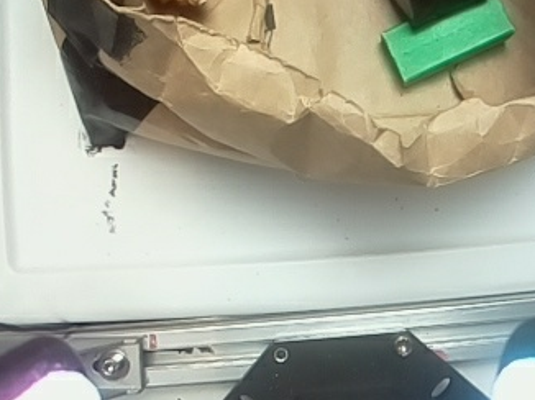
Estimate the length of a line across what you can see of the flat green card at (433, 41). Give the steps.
Real span ≈ 6.1 cm
Edges: (392, 61), (503, 8)
Span in the image = √((503 - 392)² + (61 - 8)²) = 123 px
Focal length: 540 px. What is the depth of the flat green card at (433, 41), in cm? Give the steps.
Depth = focal length × real span / span in the image = 540 × 6.1 / 123 = 26.8 cm
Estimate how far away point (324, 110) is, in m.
0.165
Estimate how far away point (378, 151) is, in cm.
16.5
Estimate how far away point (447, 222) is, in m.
0.279
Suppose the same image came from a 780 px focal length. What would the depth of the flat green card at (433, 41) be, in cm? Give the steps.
Depth = focal length × real span / span in the image = 780 × 6.1 / 123 = 38.7 cm
